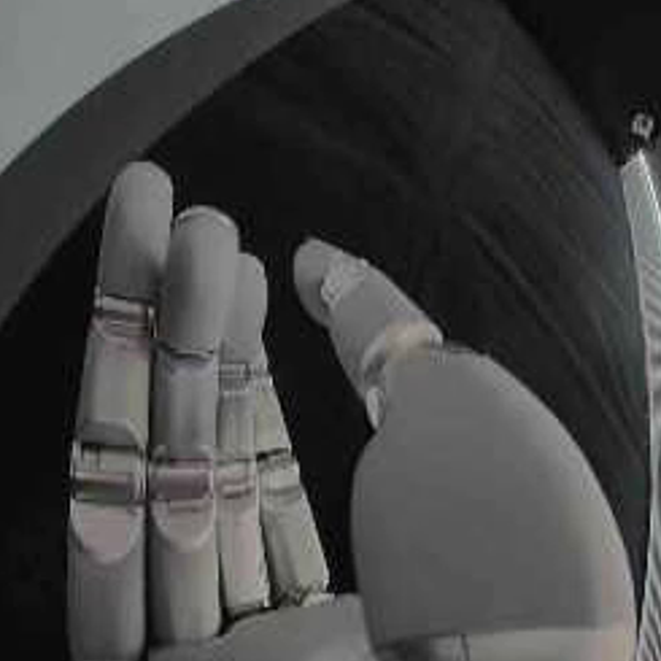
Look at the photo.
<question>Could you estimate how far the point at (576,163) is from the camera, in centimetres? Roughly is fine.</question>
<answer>Approx. 143 centimetres.</answer>
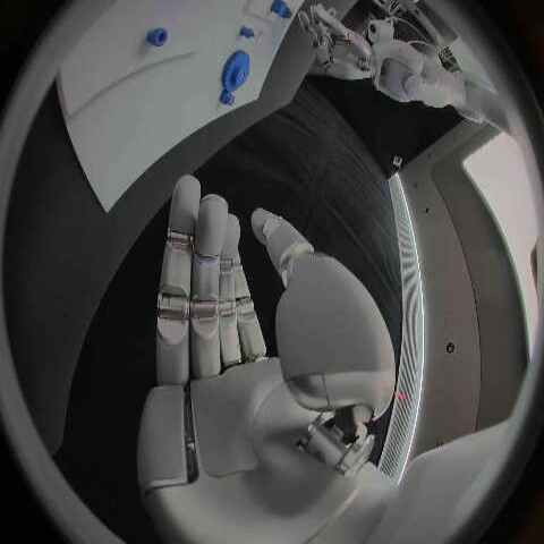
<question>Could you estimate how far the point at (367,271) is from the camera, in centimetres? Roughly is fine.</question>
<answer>Approx. 88 centimetres.</answer>
